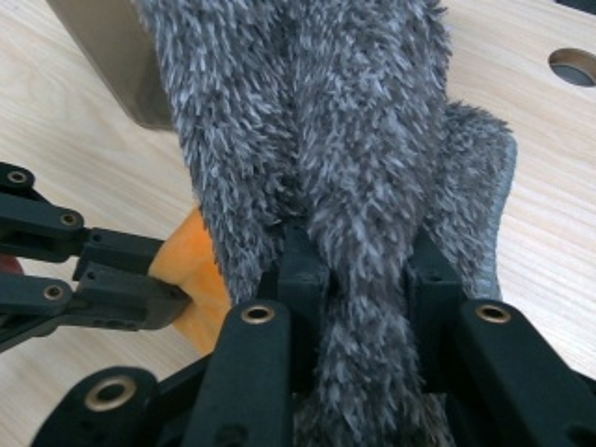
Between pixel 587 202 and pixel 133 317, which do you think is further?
pixel 587 202

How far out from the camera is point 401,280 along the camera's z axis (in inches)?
3.03

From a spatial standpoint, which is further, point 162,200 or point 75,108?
point 75,108

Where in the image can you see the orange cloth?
(189, 252)

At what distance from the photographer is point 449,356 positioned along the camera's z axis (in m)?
0.073

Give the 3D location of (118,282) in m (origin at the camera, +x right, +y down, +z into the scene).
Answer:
(-0.061, 0.020, 0.140)

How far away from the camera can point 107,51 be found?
0.251 m

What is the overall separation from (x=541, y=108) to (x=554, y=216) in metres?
0.101

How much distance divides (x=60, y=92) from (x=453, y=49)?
326mm

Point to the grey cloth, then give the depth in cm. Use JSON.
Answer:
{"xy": [343, 112], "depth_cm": 8.5}

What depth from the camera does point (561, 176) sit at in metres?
0.274

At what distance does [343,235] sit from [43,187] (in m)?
0.273

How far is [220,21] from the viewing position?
0.092 m

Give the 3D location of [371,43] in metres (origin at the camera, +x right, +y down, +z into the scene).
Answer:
(0.016, -0.038, 0.085)

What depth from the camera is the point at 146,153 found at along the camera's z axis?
0.962 feet

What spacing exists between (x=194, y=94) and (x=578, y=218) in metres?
0.266

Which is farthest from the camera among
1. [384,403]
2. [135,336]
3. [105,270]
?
[135,336]

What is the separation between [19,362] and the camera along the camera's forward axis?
8.81 inches

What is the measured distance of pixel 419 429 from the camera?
0.071 meters
